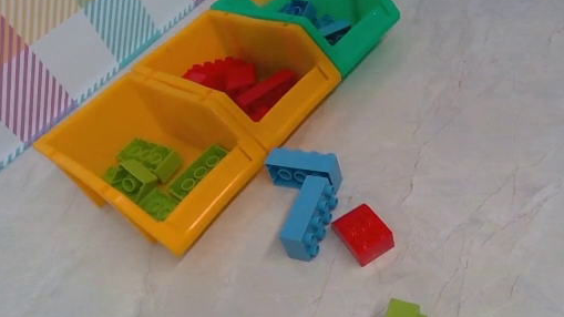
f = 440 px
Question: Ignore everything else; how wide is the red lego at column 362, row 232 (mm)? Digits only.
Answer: 33

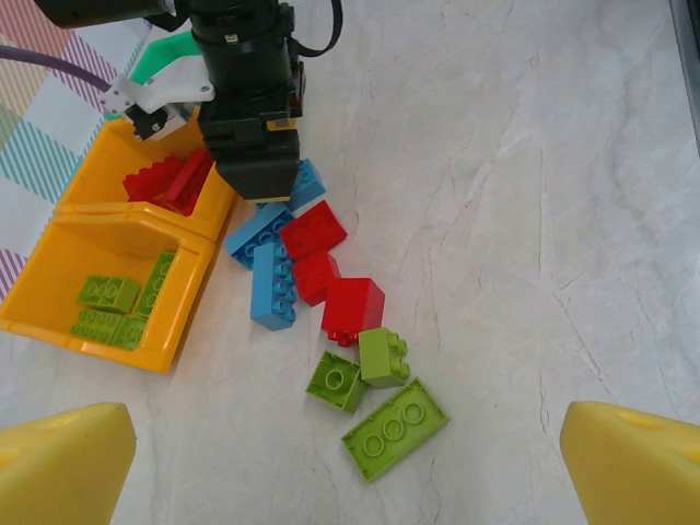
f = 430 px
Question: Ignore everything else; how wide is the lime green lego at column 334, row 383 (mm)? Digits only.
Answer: 35

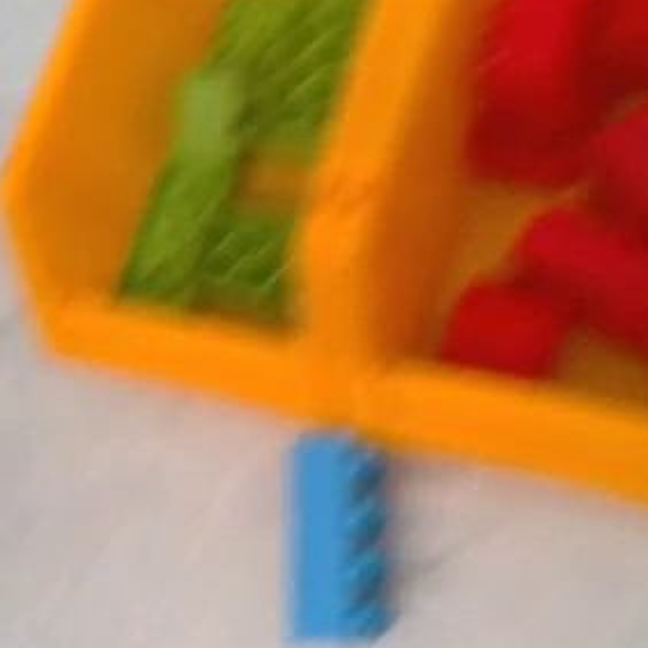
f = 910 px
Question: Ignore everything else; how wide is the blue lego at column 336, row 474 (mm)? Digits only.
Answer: 29

